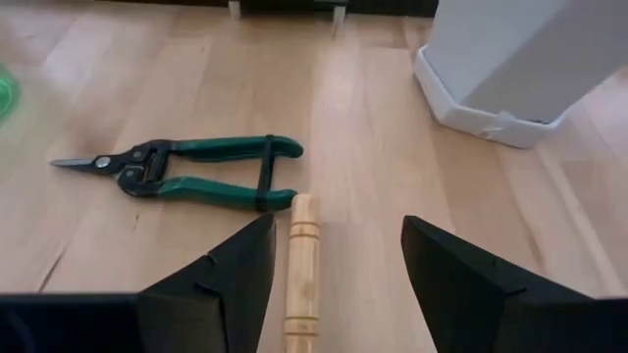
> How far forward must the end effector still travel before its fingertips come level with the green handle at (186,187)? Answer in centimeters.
8.5cm
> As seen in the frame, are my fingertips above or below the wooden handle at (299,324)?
above
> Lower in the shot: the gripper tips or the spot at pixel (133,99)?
the gripper tips
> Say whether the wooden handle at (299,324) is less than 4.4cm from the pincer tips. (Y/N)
N
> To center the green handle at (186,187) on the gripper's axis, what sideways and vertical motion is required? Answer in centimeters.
left by 8.8cm, then down by 2.1cm
